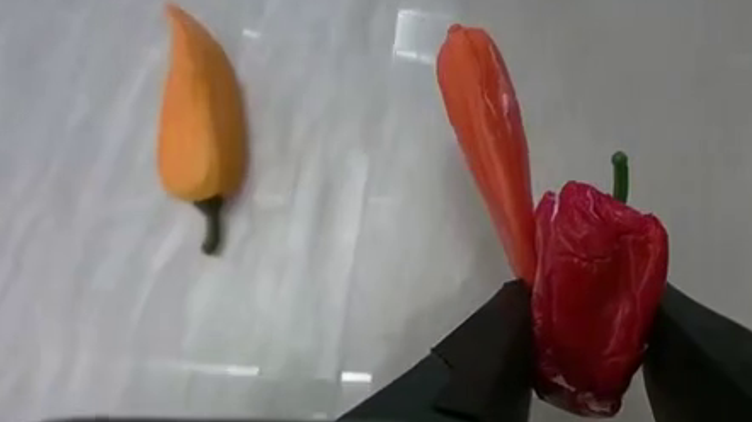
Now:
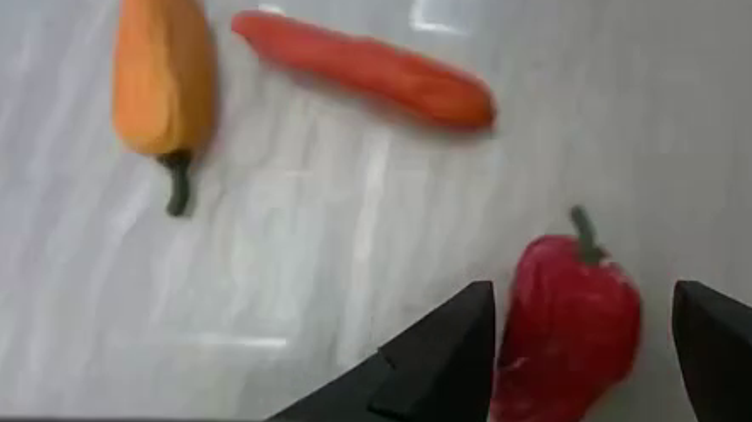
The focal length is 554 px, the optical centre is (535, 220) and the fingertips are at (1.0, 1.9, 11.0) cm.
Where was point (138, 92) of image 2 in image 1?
[182, 147]
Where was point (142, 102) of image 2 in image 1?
[184, 156]
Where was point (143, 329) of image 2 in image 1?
[176, 355]
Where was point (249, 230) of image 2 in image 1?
[271, 266]
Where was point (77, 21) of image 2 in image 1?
[124, 81]
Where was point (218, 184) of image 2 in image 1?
[246, 224]
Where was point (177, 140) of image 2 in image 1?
[215, 188]
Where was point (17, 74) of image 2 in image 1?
[70, 126]
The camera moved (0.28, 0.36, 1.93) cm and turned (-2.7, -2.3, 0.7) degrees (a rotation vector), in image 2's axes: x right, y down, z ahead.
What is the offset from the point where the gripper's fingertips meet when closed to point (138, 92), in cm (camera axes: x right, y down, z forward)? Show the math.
Same point in image 1: (182, 147)
Lens distortion: small
With the camera's turn undone = (182, 147) rotated by (2.7, 2.3, -0.7) degrees = (209, 126)
Shift in x = 209 − 138 = 71 px
Pixels from centre = 209 − 535 = -326 px
Depth = (focal length × move right − pixels from centre × move ahead) ÷ shift = (554 × 0.28 − (-326) × 1.93) ÷ 71 = (155.12 − (-629.18)) ÷ 71 = 784.3 ÷ 71 = 11.0 cm
Right of the camera = (x − centre x) × depth ÷ focal length = (138 − 535) × 11.0 ÷ 554 = -7.9 cm
Down from the camera = (y − centre y) × depth ÷ focal length = (92 − 220) × 11.0 ÷ 554 = -2.5 cm
Offset = (right, down, depth) − fingertips = (-7.9, -2.5, 11.0) − (1.0, 1.9, 11.0) = (-8.9, -4.4, 0.0) cm
Would closing now pinch that exact spot? no
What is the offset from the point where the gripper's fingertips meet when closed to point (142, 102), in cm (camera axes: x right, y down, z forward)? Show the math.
Same point in image 1: (184, 156)
Lens distortion: small
With the camera's turn undone = (184, 156) rotated by (2.7, 2.3, -0.7) degrees = (211, 135)
Shift in x = 211 − 142 = 69 px
Pixels from centre = 211 − 535 = -324 px
Depth = (focal length × move right − pixels from centre × move ahead) ÷ shift = (554 × 0.28 − (-324) × 1.93) ÷ 69 = (155.12 − (-625.32)) ÷ 69 = 780.44 ÷ 69 = 11.3 cm
Right of the camera = (x − centre x) × depth ÷ focal length = (142 − 535) × 11.3 ÷ 554 = -8.0 cm
Down from the camera = (y − centre y) × depth ÷ focal length = (102 − 220) × 11.3 ÷ 554 = -2.4 cm
Offset = (right, down, depth) − fingertips = (-8.0, -2.4, 11.3) − (1.0, 1.9, 11.0) = (-9.0, -4.3, 0.3) cm
Would closing now pinch that exact spot? no
